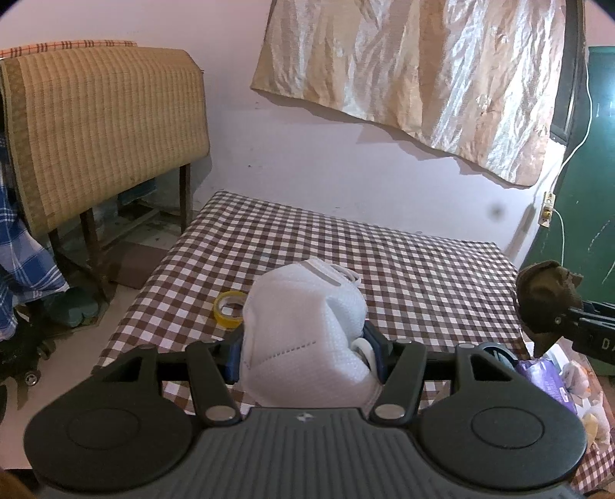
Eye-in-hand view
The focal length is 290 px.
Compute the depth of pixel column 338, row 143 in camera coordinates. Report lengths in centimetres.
109.8
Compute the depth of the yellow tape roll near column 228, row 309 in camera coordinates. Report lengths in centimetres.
41.4
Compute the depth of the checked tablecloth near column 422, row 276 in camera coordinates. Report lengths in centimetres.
58.1
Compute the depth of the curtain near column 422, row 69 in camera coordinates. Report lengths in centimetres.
85.5
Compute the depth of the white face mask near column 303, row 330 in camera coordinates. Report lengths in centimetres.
10.8
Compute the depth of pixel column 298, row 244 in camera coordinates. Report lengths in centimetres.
59.7
